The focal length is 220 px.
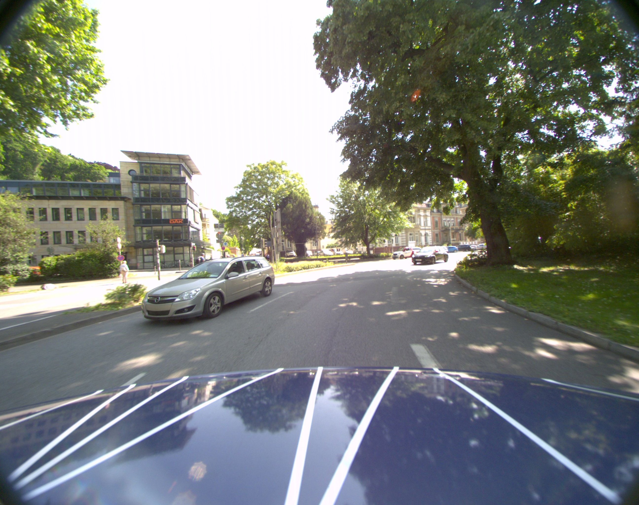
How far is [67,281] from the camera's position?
21486mm

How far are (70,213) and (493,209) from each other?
54376mm

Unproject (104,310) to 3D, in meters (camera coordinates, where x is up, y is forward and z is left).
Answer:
(-1.76, 7.19, 6.93)

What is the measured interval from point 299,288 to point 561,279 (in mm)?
10078

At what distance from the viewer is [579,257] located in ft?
37.9

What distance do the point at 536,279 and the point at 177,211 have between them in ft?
148

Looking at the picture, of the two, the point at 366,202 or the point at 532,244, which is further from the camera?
the point at 366,202

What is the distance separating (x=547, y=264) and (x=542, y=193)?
5073 millimetres

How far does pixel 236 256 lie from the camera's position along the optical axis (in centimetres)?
7803

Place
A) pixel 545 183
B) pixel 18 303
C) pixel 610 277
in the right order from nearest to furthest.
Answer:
1. pixel 610 277
2. pixel 18 303
3. pixel 545 183

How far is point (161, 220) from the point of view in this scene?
34.7 meters

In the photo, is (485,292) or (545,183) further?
(545,183)

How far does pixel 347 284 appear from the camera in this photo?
36.0ft

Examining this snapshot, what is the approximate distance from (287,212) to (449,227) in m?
47.8

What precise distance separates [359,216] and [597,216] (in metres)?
23.8

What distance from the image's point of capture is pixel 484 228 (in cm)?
1144

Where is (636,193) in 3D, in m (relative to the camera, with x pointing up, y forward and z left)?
(2.07, 7.61, -10.70)

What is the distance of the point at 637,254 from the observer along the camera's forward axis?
388 inches

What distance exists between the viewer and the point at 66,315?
6.66 metres

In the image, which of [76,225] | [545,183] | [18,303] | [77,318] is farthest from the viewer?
[76,225]

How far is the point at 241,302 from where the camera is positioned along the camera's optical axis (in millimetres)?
6671

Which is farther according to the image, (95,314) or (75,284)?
(75,284)

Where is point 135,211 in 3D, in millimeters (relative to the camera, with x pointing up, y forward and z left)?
(6680, 34711, 28622)
